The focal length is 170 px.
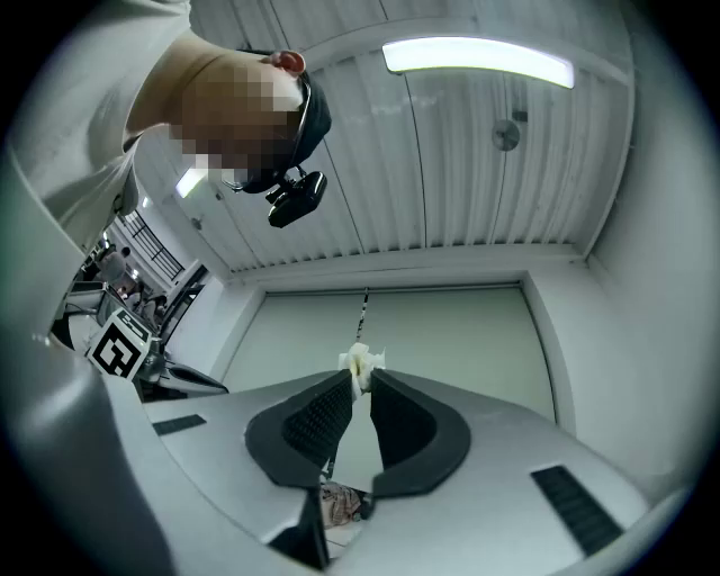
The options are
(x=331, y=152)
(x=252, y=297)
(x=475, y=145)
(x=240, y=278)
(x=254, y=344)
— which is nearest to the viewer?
(x=475, y=145)

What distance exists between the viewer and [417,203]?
1.47 metres

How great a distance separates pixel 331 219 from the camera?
5.813ft

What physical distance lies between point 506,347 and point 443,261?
1019 mm

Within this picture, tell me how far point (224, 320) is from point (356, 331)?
209.7cm

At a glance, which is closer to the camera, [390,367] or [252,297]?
[390,367]

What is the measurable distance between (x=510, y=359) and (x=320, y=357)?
5.779 ft

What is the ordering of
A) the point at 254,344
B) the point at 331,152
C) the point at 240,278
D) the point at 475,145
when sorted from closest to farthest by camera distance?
the point at 475,145, the point at 331,152, the point at 254,344, the point at 240,278

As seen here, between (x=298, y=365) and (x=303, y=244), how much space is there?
1.45 m

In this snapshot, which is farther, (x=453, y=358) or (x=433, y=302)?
(x=433, y=302)

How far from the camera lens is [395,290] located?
1913 mm

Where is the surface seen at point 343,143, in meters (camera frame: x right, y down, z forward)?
(-0.148, -1.201, 1.179)

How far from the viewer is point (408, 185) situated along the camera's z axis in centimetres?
135.8

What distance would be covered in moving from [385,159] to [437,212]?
68.7 cm

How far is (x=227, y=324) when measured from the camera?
2.08 m

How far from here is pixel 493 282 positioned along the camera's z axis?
1.57m

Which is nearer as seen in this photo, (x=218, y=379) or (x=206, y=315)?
(x=218, y=379)

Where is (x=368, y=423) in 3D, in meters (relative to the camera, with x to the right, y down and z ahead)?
(0.056, 1.091, 1.136)

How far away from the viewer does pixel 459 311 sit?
1.54 metres

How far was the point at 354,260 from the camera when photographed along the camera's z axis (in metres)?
2.04

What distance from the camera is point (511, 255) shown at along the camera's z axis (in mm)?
1438

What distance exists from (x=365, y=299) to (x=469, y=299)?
1143 mm

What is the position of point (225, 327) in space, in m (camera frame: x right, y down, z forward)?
(-1.973, 0.607, 2.054)
